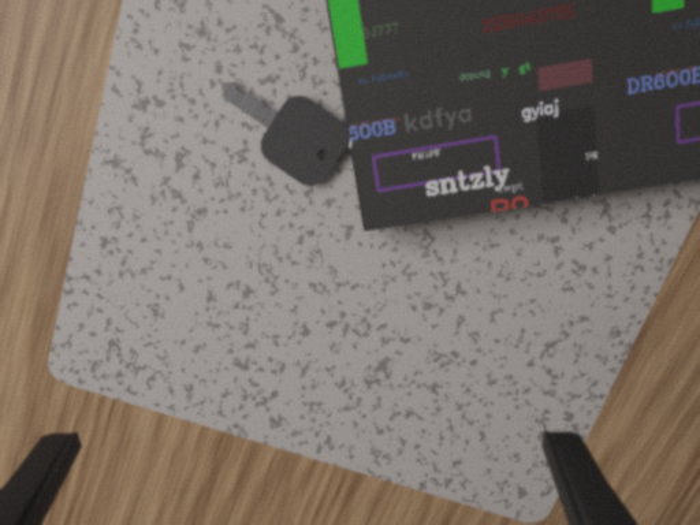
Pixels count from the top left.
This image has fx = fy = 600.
In this photo, does the key at pixel (x=294, y=134) lie less than 16 centimetres from the point the shot was taken from?
=> Nope.
How far off is the spot at (x=431, y=449) from whoever took this picture? [centimetres] Round it. Digits only.
=> 25
Give me the depth of the spot at (x=320, y=521). [centimetres] Round it. Digits only.
=> 26
